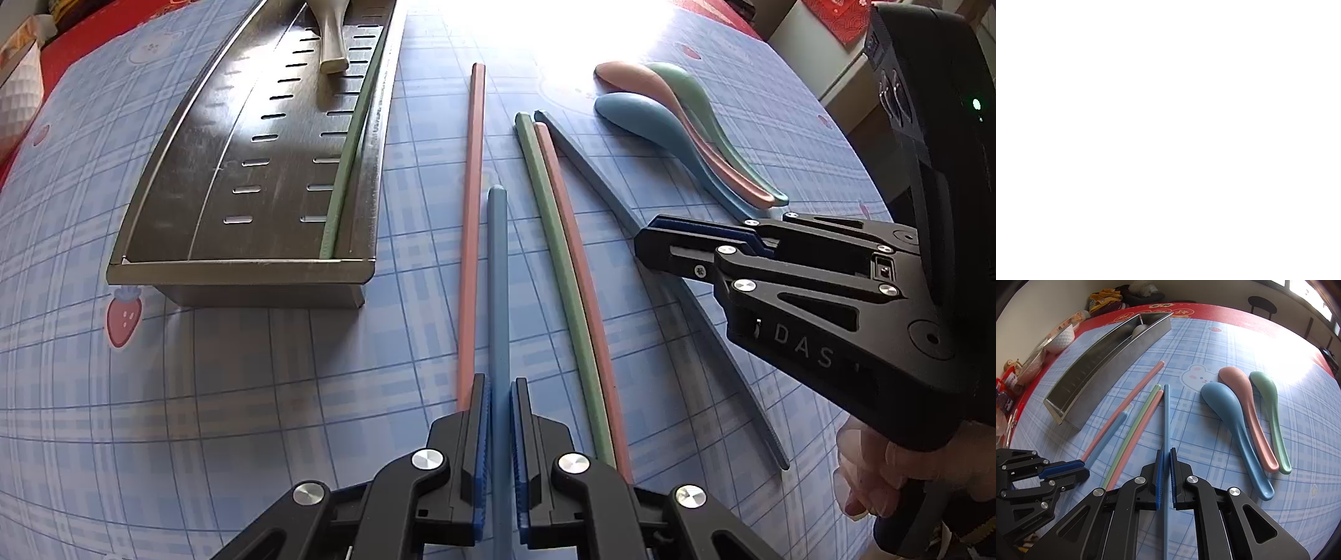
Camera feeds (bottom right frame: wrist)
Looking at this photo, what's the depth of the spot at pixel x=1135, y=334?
22.5 cm

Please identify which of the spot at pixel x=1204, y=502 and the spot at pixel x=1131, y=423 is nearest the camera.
the spot at pixel x=1204, y=502

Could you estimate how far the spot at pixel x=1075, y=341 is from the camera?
34.6 cm

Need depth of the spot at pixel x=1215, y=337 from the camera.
20.9 cm

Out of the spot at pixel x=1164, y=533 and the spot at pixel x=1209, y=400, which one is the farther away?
the spot at pixel x=1209, y=400

